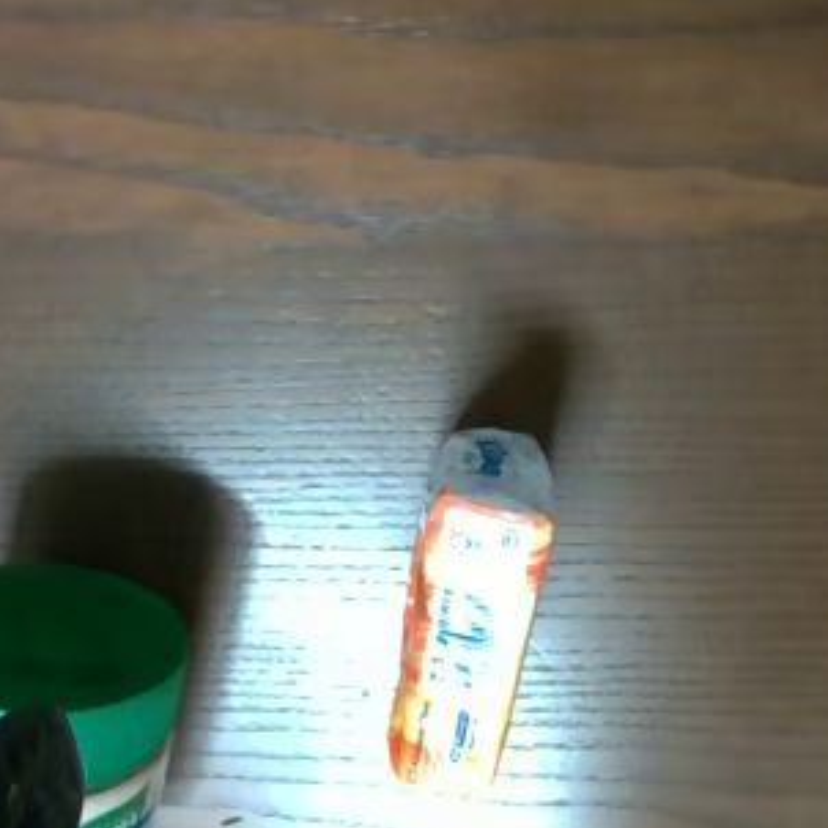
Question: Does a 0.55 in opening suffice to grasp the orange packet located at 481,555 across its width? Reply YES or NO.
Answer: NO

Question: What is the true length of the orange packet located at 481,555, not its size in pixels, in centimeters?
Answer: I'd put the orange packet located at 481,555 at 8.4 cm.

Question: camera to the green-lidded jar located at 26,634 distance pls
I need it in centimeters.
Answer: It's about 21.0 cm away.

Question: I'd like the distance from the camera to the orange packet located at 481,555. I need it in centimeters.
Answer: About 18.7 cm.

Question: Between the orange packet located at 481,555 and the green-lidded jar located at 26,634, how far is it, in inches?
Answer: approx 4.5 in

